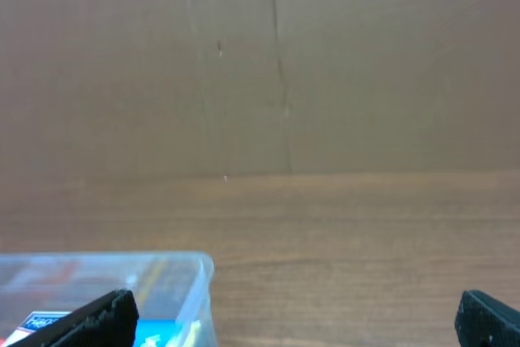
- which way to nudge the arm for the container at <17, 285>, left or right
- left
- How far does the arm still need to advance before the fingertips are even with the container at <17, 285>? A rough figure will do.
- about 17 cm
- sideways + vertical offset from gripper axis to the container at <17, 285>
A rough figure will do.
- left 26 cm, then down 14 cm
